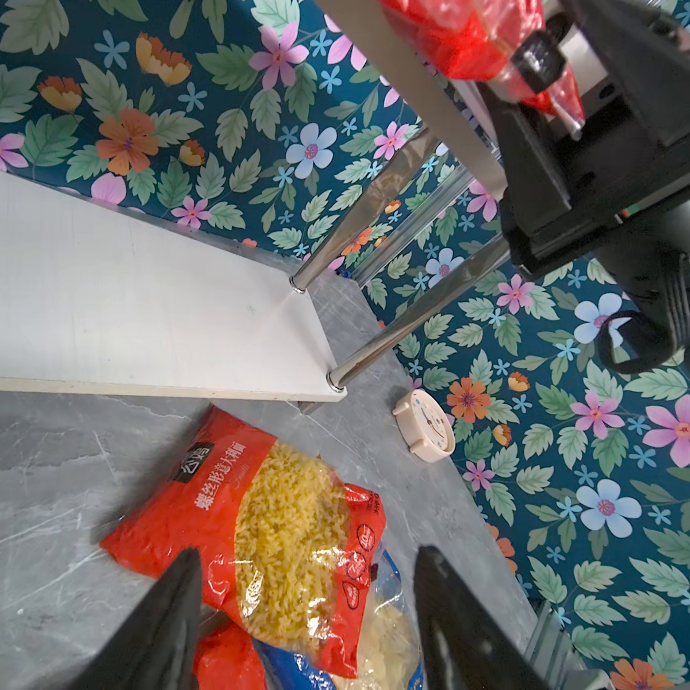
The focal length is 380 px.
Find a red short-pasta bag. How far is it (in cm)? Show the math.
Pixel: (283, 528)
Endpoints: (165, 482), (367, 592)
Apparent span = √((367 − 165)² + (592 − 482)²) = 230 px
True span ≈ 19.4 cm
Distance from the camera = focal length × true span ÷ apparent span = 380 × 19.4 ÷ 230 = 32.1 cm
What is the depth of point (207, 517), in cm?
30.5
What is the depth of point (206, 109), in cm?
49.4
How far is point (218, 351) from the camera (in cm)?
40.0
